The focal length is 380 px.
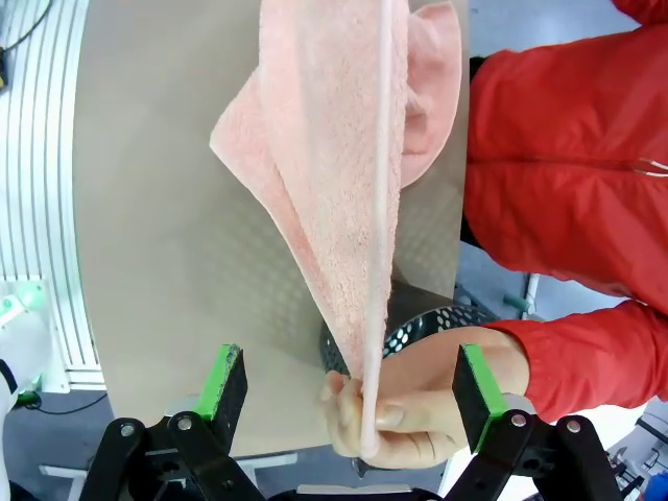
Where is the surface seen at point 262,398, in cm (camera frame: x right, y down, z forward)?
(-12.1, 23.4, 58.7)

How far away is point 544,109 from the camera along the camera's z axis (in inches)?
17.25

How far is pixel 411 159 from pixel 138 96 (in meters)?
0.398

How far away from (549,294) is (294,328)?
1997 mm

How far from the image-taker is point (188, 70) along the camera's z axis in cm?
43.7

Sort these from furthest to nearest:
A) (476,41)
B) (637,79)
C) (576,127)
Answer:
1. (476,41)
2. (576,127)
3. (637,79)

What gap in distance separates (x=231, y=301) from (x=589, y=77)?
0.587 meters

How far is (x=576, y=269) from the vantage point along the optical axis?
0.446 meters

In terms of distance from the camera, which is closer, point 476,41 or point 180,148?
point 180,148

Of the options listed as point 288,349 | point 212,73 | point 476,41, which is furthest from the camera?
point 476,41

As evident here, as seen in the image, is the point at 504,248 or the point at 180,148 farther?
the point at 504,248

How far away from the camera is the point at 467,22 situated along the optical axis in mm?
534

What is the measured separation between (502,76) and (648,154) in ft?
0.959

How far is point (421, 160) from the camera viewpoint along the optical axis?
537mm

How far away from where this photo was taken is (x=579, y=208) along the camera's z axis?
0.401 metres

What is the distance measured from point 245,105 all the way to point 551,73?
0.430 metres

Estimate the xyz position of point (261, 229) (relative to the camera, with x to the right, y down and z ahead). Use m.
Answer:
(-0.104, -0.039, 0.522)

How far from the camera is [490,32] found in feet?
4.845

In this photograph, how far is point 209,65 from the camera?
444 mm

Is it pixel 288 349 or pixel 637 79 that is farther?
pixel 288 349

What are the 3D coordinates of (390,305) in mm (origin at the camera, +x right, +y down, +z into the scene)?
(69, 60, 462)

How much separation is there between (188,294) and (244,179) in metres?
0.192

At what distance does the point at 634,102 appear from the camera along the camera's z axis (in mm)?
308
